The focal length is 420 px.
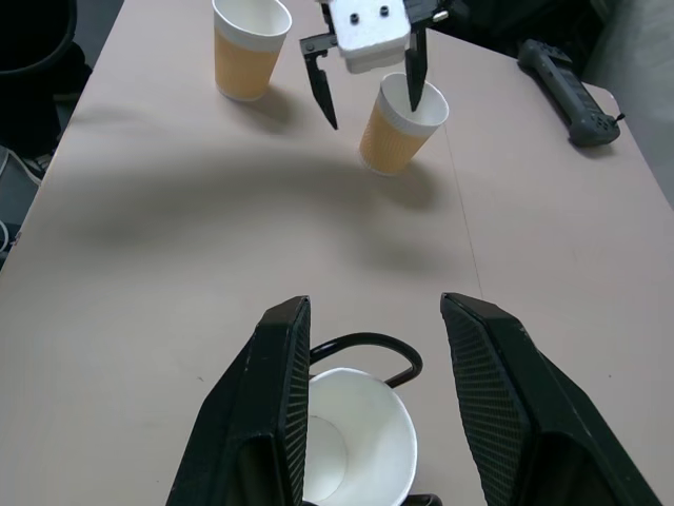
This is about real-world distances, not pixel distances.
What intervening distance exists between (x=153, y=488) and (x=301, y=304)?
226 millimetres

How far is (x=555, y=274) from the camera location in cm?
45.1

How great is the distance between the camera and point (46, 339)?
264 mm

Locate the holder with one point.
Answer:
[365,338]

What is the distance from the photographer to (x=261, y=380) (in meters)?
0.068

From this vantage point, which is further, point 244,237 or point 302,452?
point 244,237

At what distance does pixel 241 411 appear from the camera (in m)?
0.063

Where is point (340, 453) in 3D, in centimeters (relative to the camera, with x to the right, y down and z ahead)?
(0.6, 13.3, 27.5)

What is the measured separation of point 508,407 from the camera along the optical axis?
6.5cm

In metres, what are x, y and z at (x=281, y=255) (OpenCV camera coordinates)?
(-0.042, 0.002, 0.351)

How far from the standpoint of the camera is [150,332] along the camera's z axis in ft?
0.946

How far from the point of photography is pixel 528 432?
6.1 cm

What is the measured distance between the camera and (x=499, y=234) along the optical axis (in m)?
0.451

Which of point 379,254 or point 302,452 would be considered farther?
point 379,254

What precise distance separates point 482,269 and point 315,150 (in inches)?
8.14

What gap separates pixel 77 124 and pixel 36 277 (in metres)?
0.142

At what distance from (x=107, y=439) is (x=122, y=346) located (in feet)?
0.189

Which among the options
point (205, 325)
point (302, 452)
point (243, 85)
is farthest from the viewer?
point (243, 85)
